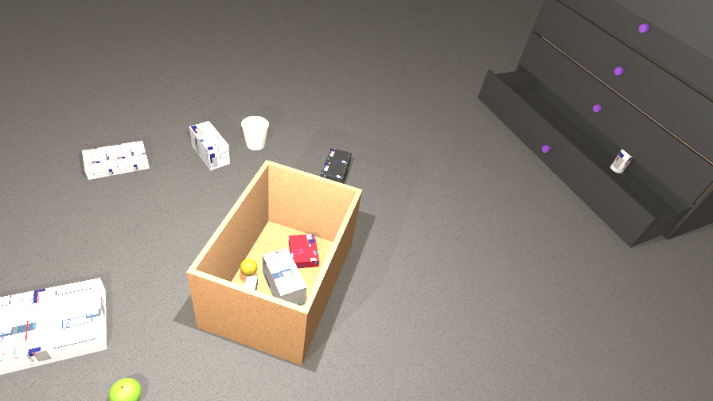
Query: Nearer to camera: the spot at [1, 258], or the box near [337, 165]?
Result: the spot at [1, 258]
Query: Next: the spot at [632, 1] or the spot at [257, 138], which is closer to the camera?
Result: the spot at [632, 1]
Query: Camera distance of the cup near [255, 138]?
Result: roughly 1.53 meters
